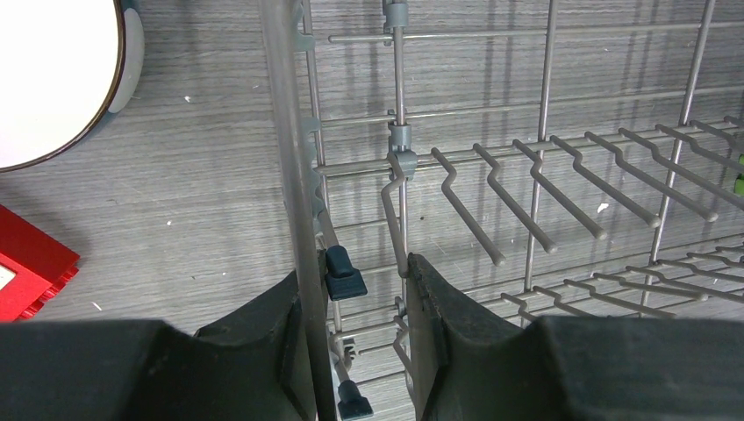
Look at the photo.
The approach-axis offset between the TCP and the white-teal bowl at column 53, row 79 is four centimetres.
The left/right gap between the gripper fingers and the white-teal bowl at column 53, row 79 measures eleven centimetres to the left.
